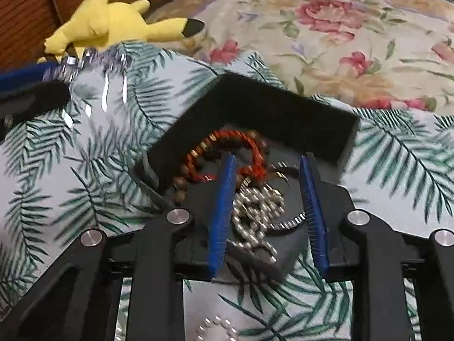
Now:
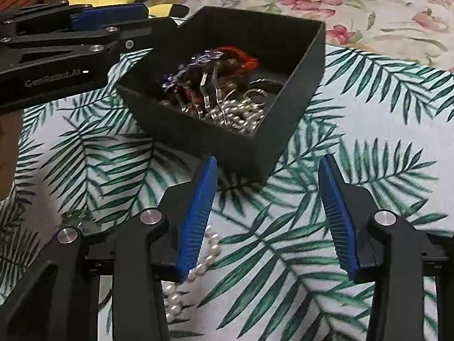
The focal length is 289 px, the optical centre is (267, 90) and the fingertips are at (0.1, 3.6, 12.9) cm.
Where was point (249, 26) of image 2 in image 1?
[271, 102]
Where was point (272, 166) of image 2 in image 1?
[291, 263]
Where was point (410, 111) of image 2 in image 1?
[431, 207]
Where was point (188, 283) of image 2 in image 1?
out of view
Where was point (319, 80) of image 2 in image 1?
[345, 165]
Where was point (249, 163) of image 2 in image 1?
[267, 262]
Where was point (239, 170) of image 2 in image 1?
[257, 266]
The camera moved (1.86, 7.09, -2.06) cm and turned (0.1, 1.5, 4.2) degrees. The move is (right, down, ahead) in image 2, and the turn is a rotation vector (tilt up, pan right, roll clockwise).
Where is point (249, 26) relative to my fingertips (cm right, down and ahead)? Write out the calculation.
Match in image 1: (271, 102)
Lens distortion: small
With the camera's turn undone = (271, 102) rotated by (-0.1, -1.5, -4.2) degrees = (264, 102)
Disparity in y = 102 - 26 = 76 px
Pixels from centre = 102 - 90 = 12 px
Depth = (focal length · move down - pixels from centre · move ahead) / disparity = (289 · 7.09 - 12 · (-2.06)) / 76 = (2049.01 - (-24.72)) / 76 = 2073.73 / 76 = 27.3 cm
Right of the camera ≈ -1.7 cm
Down from the camera ≈ -6.2 cm
Offset = (right, down, depth) - fingertips = (-1.7, -6.2, 27.3) - (0.1, 3.6, 12.9) = (-1.8, -9.8, 14.4) cm
Between the fingers? no
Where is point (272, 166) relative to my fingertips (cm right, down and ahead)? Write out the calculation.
Match in image 1: (291, 263)
Lens distortion: too large to triangulate
Depth by eye ≈ 19.4 cm
Right of the camera = (x - centre x) · depth / focal length = (272 - 267) · 19.4 / 289 = 0.3 cm
Down from the camera = (y - centre y) · depth / focal length = (166 - 90) · 19.4 / 289 = 5.1 cm
Offset = (right, down, depth) - fingertips = (0.3, 5.1, 19.4) - (0.1, 3.6, 12.9) = (0.2, 1.5, 6.5) cm
Between the fingers? no
